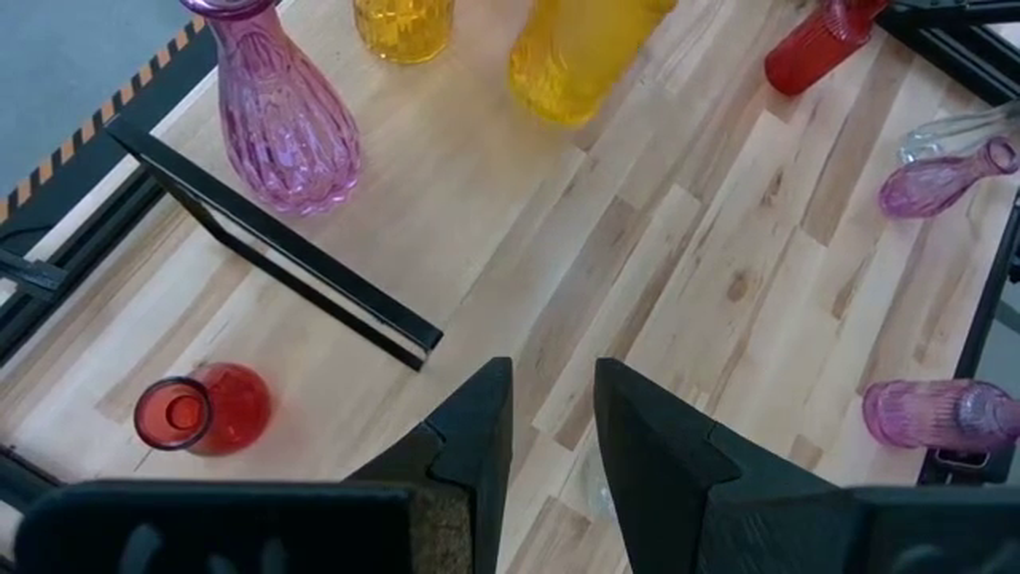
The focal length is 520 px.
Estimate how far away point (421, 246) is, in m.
0.31
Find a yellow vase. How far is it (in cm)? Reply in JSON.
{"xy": [405, 26], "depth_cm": 30.2}
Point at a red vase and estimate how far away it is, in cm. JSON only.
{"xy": [203, 408], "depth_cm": 31.2}
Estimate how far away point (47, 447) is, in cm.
37.3
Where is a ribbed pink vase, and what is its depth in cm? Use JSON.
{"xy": [289, 121], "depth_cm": 23.8}
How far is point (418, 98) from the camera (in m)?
0.33
